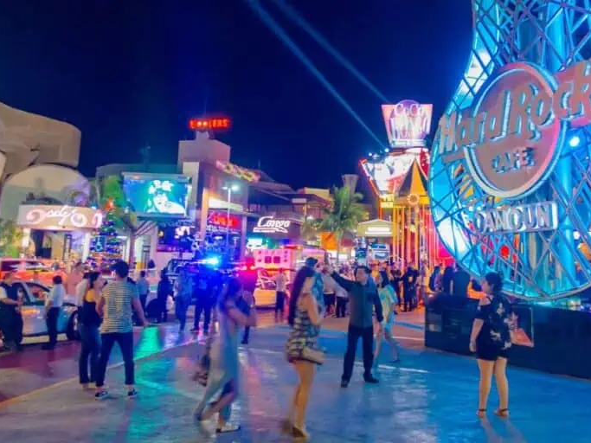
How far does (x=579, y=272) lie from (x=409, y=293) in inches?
382

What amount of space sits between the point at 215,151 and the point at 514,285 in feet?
149

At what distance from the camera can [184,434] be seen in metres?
5.46

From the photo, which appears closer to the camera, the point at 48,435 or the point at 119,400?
the point at 48,435

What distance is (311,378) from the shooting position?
17.1 ft

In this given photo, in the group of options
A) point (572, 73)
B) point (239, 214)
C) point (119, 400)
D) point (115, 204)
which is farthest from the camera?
point (239, 214)

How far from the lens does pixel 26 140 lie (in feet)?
168

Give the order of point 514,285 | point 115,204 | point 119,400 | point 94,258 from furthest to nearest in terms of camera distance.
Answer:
point 115,204 > point 94,258 > point 514,285 > point 119,400

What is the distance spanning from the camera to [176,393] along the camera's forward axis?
729 cm

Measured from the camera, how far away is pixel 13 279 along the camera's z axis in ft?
36.8

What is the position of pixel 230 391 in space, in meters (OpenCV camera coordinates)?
(-0.63, 1.69, 5.46)

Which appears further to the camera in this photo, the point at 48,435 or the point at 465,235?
the point at 465,235

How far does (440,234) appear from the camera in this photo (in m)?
12.5

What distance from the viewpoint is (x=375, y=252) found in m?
38.7

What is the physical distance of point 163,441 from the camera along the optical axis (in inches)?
206

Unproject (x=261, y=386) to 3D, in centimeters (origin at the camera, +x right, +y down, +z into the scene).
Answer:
(-46, 232, 767)

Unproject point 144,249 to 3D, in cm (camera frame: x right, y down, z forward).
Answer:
(-1296, 243, 4814)

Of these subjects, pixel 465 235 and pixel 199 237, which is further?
pixel 199 237

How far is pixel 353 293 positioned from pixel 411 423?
7.87ft

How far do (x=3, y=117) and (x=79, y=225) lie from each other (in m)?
17.4

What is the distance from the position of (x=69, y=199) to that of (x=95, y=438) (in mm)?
42137

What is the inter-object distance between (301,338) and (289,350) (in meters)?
0.16

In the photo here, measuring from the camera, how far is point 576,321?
26.7 ft
